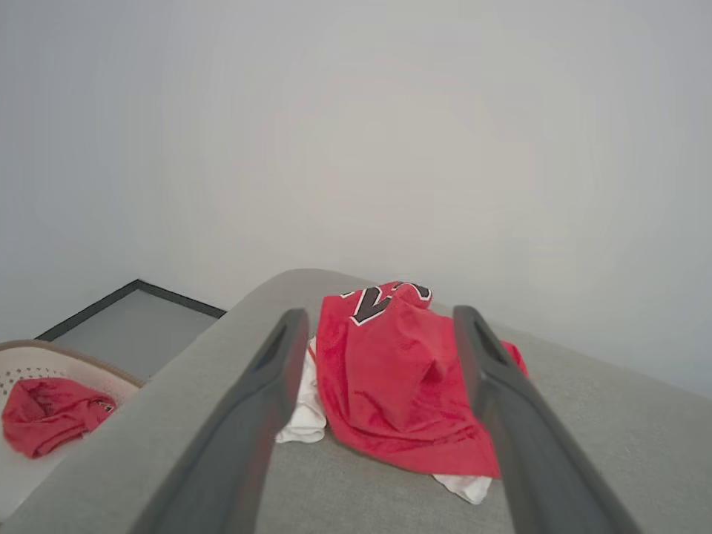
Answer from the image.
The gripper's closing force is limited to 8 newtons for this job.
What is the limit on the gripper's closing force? The closing force is limited to 8 newtons.
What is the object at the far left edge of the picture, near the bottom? A light-coloured laundry basket
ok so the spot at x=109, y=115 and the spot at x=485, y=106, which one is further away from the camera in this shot the spot at x=109, y=115
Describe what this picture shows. Two dark gripper fingers point toward a red piece of clothing with black and white markings lying over white cloth on a grey surface, with a basket holding another red item to the left and a plain pale wall behind.
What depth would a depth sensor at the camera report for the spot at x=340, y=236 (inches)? 30.2 inches
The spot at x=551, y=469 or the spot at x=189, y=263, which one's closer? the spot at x=551, y=469
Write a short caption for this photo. Gripper reaching toward red clothing
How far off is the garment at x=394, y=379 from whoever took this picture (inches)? 10.8 inches
